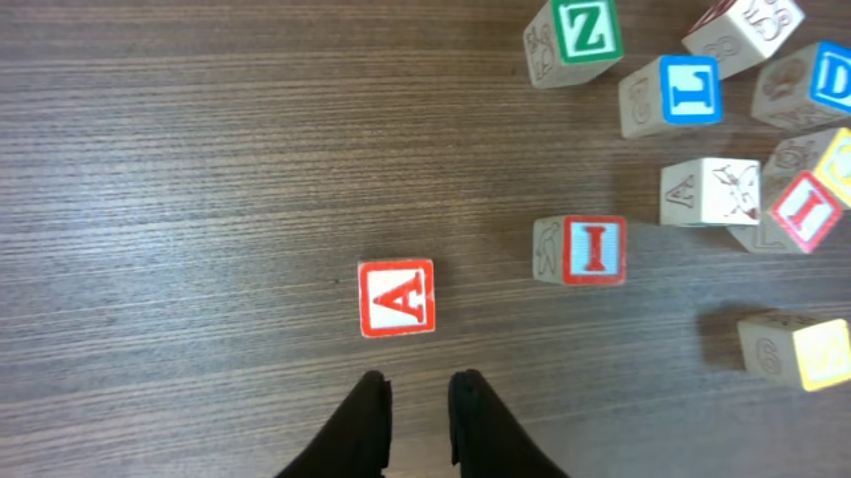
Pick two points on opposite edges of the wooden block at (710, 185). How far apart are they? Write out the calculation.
Physical span ≈ 3.0 cm
Edges: (710, 158), (710, 225)
Span in the image = 225 - 158 = 67 px
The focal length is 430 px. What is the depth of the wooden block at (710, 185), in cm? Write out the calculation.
Distance from the camera = focal length · physical span / span in the image = 430 · 3.0 / 67 = 19.3 cm
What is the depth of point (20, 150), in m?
0.180
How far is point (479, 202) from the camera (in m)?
0.209
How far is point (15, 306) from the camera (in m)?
0.179
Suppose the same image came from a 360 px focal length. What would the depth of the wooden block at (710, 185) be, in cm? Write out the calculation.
Distance from the camera = focal length · physical span / span in the image = 360 · 3.0 / 67 = 16.1 cm
